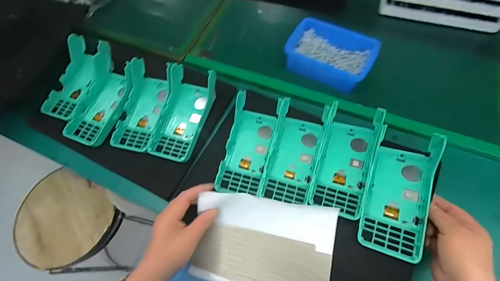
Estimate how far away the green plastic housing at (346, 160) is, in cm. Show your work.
Endpoints: (378, 109), (350, 220)
True span ≈ 17.4 cm
Span in pixels = √((378 - 350)² + (220 - 109)²) = 114 px
Focal length ≈ 240 px
Distance = focal length × true span / span in pixels = 240 × 17.4 / 114 = 36.6 cm
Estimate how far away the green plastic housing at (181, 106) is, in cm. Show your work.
Endpoints: (181, 64), (159, 157)
True span ≈ 16.8 cm
Span in pixels = √((181 - 159)² + (157 - 64)²) = 96 px
Distance = focal length × true span / span in pixels = 240 × 16.8 / 96 = 42.0 cm
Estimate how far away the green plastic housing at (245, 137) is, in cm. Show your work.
Endpoints: (245, 91), (219, 191)
True span ≈ 16.9 cm
Span in pixels = √((245 - 219)² + (191 - 91)²) = 103 px
Distance = focal length × true span / span in pixels = 240 × 16.9 / 103 = 39.4 cm
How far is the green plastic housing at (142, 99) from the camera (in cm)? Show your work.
Endpoints: (142, 58), (123, 149)
True span ≈ 16.9 cm
Span in pixels = √((142 - 123)² + (149 - 58)²) = 93 px
Distance = focal length × true span / span in pixels = 240 × 16.9 / 93 = 43.6 cm
